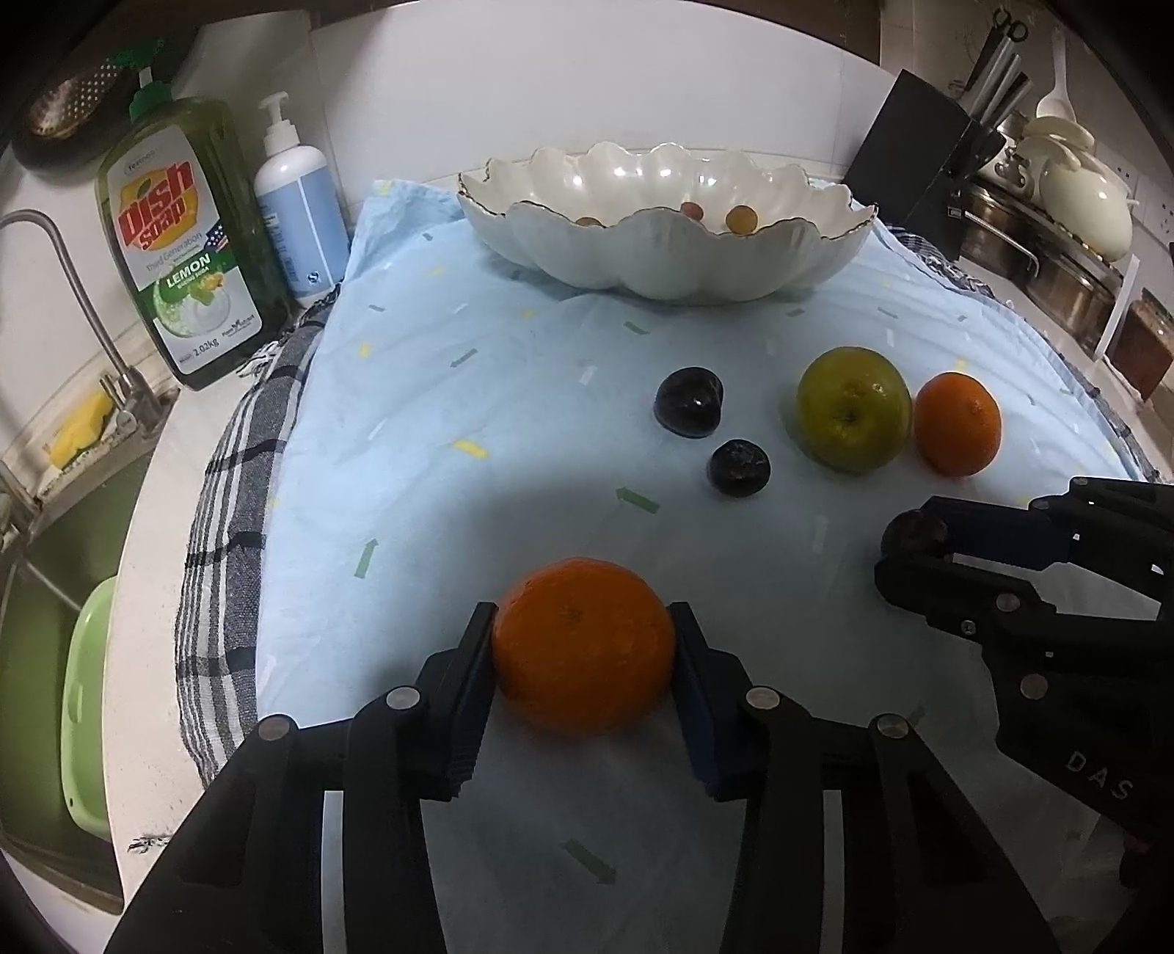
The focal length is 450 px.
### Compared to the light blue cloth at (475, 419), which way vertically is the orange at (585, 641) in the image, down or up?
Down.

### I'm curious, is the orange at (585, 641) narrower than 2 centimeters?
No.

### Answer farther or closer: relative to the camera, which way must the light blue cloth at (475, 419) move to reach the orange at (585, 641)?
Closer.

